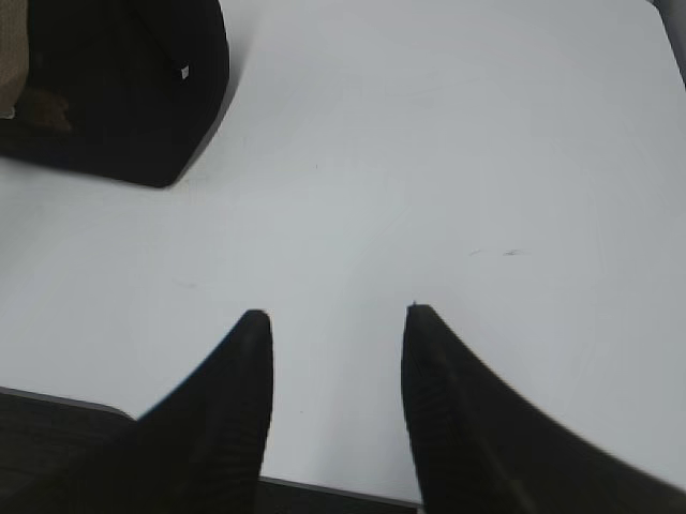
For the spot at (465, 342) versus the spot at (473, 181), closer to the camera is the spot at (465, 342).
Along the camera's viewing axis, the black bag at (117, 86) is three hundred sixty-nine millimetres out.
Relative to the camera, the spot at (467, 132) sits at a depth of four hundred seventy-four millimetres.
The real-world distance between the black bag at (117, 86) and the spot at (43, 168) is approximately one hundred sixteen millimetres.
In the real scene, the spot at (56, 189) and the spot at (605, 388) are separated by four hundred twenty-five millimetres, point to point.
The additional distance from the camera to the spot at (43, 168), beyond the spot at (605, 388), is eighty-seven millimetres.
In camera coordinates, the spot at (56, 189) has a depth of four hundred eighteen millimetres.
The camera sees the spot at (159, 239) at a depth of three hundred ninety-five millimetres.
